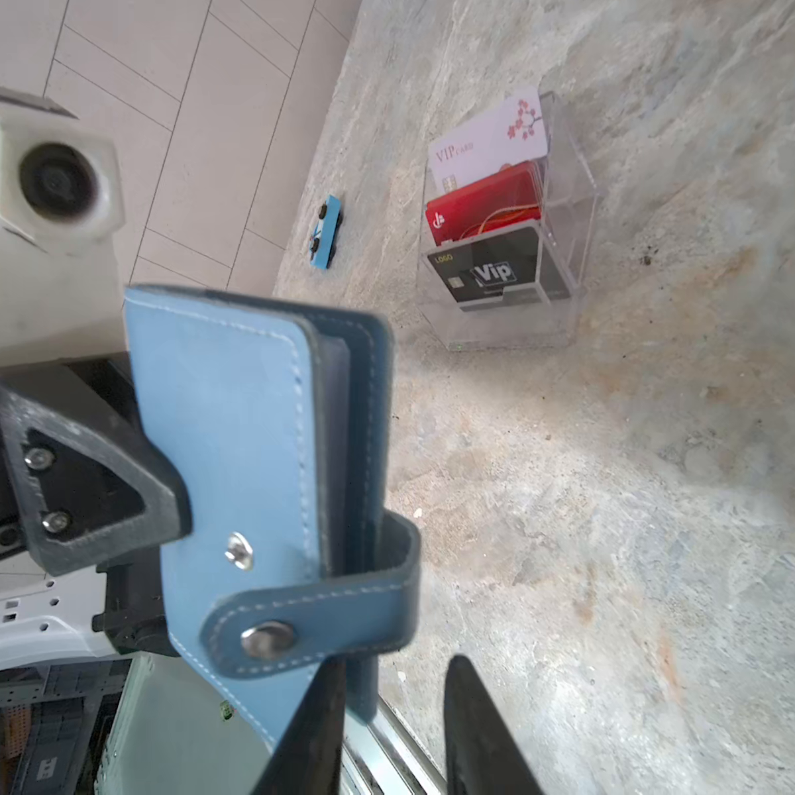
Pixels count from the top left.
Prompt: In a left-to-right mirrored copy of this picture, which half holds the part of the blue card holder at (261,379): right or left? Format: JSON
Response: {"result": "right"}

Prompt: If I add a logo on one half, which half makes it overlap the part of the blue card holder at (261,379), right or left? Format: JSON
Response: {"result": "left"}

